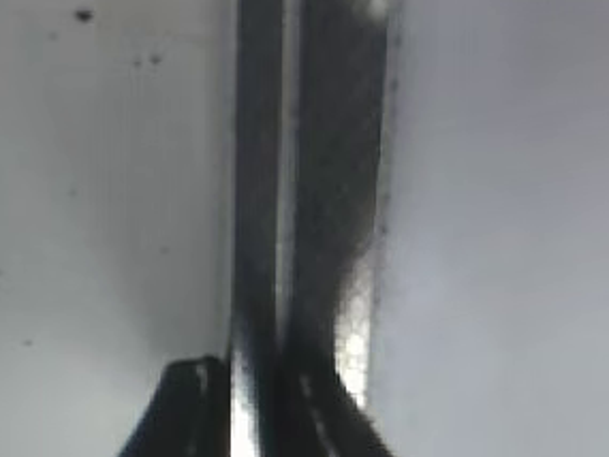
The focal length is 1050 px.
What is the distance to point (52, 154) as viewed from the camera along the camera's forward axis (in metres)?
0.113

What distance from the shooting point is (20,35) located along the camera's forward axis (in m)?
0.107

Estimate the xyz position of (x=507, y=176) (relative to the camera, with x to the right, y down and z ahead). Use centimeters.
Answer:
(2.2, -0.6, 11.6)

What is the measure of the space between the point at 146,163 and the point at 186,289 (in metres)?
0.017

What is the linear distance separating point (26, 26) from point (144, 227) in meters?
0.026

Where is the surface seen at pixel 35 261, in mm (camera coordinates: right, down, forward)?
(-31, 4, 118)

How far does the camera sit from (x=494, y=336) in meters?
0.124

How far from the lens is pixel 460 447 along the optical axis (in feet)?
0.429

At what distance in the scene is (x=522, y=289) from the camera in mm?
122

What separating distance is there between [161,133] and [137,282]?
0.019m

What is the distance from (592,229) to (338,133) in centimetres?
3.0

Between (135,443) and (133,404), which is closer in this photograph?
(135,443)

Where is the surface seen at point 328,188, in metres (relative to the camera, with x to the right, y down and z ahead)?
(0.003, -0.004, 0.115)

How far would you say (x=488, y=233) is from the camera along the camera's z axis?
119mm

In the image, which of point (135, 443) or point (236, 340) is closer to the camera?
point (135, 443)

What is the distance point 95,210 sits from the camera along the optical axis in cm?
11.6

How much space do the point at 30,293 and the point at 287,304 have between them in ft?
0.097

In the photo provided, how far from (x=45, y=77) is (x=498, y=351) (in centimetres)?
6.0

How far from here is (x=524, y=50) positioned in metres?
0.109

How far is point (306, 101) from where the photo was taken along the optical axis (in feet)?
0.361
